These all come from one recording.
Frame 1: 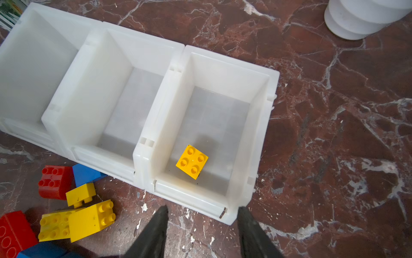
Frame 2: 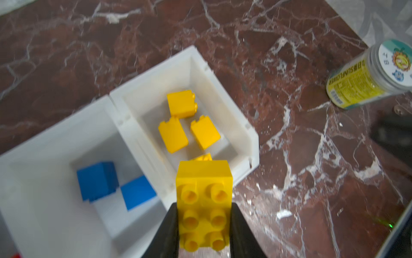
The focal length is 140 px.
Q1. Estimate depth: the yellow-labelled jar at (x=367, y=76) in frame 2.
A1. 23.1 cm.

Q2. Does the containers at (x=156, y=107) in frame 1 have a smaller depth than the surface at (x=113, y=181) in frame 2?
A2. Yes.

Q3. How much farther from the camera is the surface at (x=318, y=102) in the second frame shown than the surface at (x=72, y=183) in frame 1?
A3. 6.0 cm.

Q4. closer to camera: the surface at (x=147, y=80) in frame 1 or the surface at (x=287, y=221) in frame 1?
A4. The surface at (x=287, y=221) in frame 1.

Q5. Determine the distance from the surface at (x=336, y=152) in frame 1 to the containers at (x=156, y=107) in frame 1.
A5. 27.7 cm.

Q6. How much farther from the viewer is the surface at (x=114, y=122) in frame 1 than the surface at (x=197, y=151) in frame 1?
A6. 5.5 cm.

